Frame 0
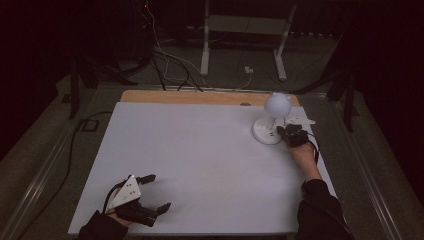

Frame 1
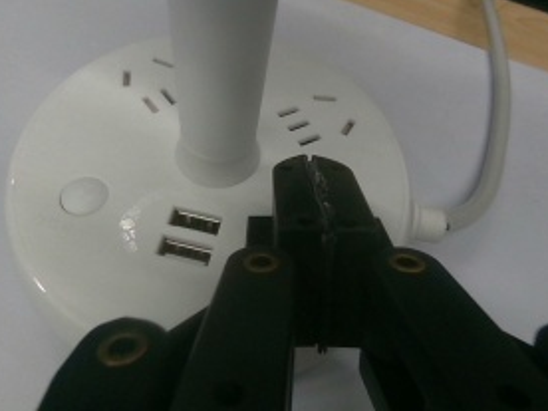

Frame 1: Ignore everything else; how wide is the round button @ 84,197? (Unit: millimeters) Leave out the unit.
12

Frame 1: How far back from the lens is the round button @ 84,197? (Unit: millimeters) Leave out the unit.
113

